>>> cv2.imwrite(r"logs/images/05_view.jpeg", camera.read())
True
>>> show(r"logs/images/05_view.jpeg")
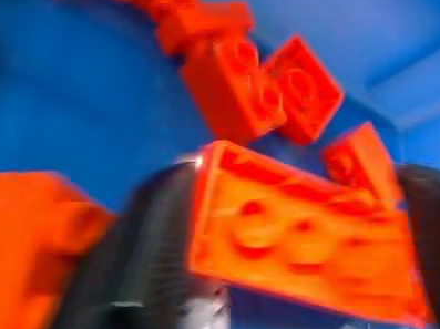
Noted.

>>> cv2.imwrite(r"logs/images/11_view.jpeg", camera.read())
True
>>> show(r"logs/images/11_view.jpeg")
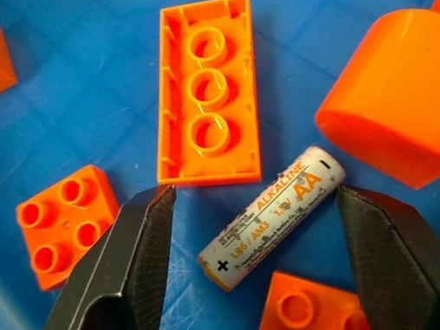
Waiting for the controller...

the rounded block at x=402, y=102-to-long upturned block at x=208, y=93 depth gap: 3.6 cm
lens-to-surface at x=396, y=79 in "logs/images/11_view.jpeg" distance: 8.1 cm
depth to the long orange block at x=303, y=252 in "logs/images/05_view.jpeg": 11.7 cm
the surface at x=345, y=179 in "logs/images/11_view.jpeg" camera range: 10.8 cm
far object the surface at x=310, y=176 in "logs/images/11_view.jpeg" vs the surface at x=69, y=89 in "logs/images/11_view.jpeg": the surface at x=69, y=89 in "logs/images/11_view.jpeg"
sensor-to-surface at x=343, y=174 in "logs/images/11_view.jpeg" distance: 10.1 cm
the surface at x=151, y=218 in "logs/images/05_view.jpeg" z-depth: 7.9 cm
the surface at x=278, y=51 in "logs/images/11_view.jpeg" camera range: 12.5 cm
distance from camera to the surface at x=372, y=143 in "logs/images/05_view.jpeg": 17.3 cm
